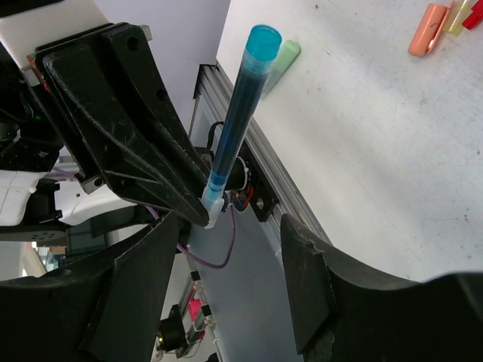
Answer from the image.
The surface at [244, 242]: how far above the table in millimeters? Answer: Its height is 0 millimeters.
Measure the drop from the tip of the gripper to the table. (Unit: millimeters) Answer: The drop is 223 millimeters.
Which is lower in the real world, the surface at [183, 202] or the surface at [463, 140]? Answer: It's the surface at [463, 140].
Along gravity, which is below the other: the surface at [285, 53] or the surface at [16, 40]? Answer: It's the surface at [285, 53].
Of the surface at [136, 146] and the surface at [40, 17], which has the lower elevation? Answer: It's the surface at [136, 146].
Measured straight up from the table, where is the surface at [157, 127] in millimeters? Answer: It's 243 millimeters up.
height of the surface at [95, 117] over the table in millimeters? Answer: It's 278 millimeters up.
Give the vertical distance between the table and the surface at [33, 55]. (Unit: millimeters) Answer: It's 304 millimeters up.
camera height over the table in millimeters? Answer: The camera is at 285 millimeters.
